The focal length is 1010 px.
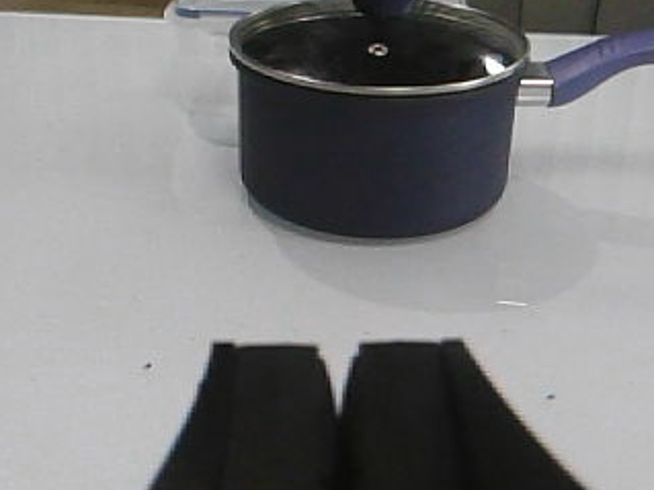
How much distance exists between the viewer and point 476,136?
53.8cm

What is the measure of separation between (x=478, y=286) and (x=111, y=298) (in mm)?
183

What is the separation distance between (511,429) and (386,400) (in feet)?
0.042

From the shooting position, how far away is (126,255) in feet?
1.745

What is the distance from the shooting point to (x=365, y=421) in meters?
0.100

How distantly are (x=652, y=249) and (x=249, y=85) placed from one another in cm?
23.8

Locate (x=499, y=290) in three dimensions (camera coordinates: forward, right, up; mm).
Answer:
(513, 86, -22)

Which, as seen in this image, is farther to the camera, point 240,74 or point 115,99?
point 115,99

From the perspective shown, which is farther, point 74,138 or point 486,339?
point 74,138

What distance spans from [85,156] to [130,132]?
4.9 cm

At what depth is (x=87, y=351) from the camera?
1.496ft

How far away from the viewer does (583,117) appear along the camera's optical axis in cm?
72.4

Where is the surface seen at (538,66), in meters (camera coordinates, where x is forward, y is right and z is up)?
(0.584, 0.123, 0.104)

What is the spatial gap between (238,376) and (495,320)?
15.47 inches

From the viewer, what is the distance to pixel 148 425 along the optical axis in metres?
0.414

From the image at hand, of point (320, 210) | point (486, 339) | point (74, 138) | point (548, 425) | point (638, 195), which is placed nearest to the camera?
point (548, 425)

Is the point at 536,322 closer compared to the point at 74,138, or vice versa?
the point at 536,322

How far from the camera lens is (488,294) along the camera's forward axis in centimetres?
51.1

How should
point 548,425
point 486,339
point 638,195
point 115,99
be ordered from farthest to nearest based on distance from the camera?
point 115,99 > point 638,195 > point 486,339 > point 548,425

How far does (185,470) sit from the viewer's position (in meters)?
0.092

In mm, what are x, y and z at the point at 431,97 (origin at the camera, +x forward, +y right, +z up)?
(507, 53, 75)

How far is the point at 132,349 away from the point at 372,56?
7.83 inches

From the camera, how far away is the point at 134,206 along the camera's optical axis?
0.582 m
